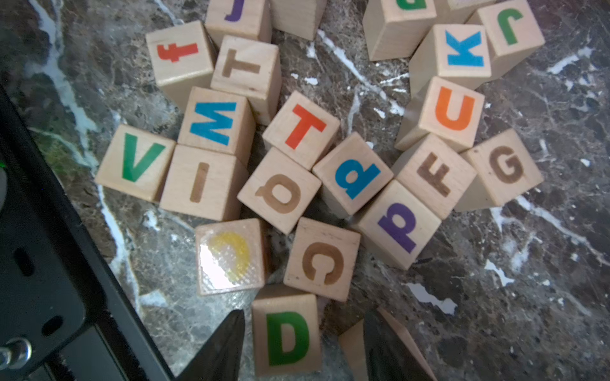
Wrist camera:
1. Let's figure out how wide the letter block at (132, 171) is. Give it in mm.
Maybe 31 mm.
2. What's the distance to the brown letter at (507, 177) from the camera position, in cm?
Estimated at 10.8 cm.
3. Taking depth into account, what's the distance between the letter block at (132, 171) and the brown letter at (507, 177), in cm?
Around 18.5 cm, point to point.
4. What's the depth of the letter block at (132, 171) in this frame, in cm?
Somewhere near 10.2 cm.
